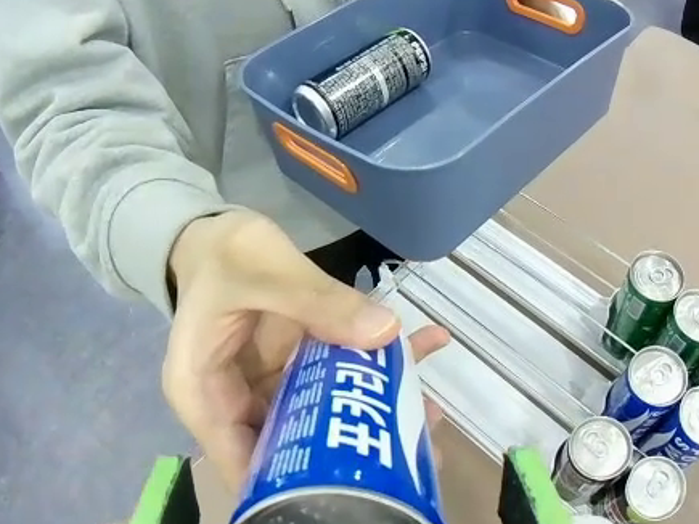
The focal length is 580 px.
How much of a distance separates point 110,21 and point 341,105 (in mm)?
198

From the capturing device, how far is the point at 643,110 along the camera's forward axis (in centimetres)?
74.7

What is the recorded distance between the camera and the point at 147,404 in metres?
1.58

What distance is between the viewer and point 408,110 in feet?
1.60

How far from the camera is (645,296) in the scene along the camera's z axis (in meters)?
0.45

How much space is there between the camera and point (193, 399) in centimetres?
23.1

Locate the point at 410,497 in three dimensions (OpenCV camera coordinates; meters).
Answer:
(0.012, 0.047, 0.109)

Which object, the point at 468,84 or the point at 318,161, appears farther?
the point at 468,84

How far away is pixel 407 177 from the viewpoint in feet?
1.04

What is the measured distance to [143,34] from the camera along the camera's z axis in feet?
1.47

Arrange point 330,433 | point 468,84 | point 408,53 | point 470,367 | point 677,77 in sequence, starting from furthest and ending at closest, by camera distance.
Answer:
point 677,77 > point 470,367 > point 468,84 > point 408,53 > point 330,433

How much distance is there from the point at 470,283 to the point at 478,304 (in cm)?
2.8

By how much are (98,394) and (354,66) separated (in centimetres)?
150.4

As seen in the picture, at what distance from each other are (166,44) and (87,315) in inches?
60.90

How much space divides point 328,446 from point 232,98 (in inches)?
17.82

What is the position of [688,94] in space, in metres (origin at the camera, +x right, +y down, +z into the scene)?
(0.516, -0.261, 0.753)

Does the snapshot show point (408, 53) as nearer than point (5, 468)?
Yes

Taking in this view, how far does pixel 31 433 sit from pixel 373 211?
1672 mm

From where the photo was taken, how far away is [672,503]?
1.205 feet

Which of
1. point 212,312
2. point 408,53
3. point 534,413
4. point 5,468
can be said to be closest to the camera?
point 212,312

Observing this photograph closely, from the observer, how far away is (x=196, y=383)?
23.1 centimetres

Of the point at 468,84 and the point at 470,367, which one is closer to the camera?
the point at 468,84

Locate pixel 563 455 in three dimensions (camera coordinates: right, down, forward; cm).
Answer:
(17.1, 15.3, 42.3)
